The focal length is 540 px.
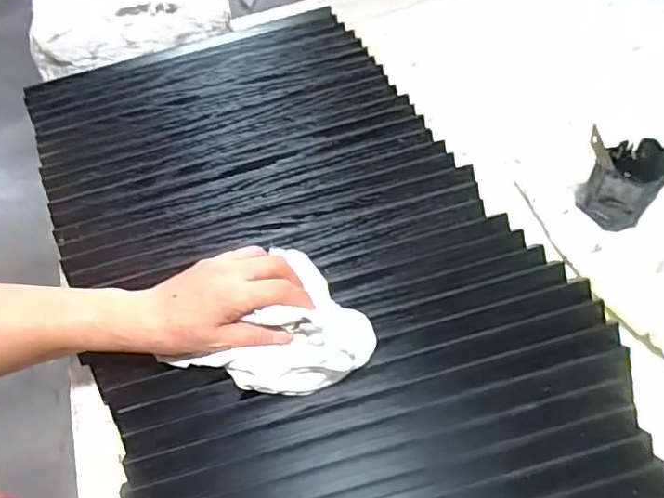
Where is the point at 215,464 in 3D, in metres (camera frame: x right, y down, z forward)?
(-0.086, 0.160, 0.374)

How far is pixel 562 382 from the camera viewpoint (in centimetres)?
41.5

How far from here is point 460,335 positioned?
1.446 ft

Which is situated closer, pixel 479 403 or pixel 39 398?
pixel 479 403

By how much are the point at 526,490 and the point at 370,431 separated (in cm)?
11.0

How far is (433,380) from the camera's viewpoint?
41.8 centimetres

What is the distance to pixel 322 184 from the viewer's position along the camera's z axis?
0.559m

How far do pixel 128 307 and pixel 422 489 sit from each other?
0.828ft

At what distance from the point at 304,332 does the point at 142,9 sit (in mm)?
506

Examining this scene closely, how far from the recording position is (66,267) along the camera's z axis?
50.0cm

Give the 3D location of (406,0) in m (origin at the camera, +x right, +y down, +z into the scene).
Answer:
(0.093, -0.328, 0.831)

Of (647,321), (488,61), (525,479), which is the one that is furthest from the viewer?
(488,61)

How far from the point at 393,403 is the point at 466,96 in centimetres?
44.9

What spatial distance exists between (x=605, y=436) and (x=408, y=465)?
137 mm

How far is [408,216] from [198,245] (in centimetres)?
19.9

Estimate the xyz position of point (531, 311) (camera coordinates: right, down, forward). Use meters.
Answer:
(0.156, 0.054, 0.454)

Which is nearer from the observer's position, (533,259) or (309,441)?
(309,441)

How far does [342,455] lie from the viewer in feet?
1.254

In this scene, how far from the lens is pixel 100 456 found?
0.430 m

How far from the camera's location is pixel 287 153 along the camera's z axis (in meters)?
0.588

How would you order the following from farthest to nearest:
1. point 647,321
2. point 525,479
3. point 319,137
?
point 319,137 → point 647,321 → point 525,479

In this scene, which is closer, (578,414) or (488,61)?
(578,414)

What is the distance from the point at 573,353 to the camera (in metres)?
0.429
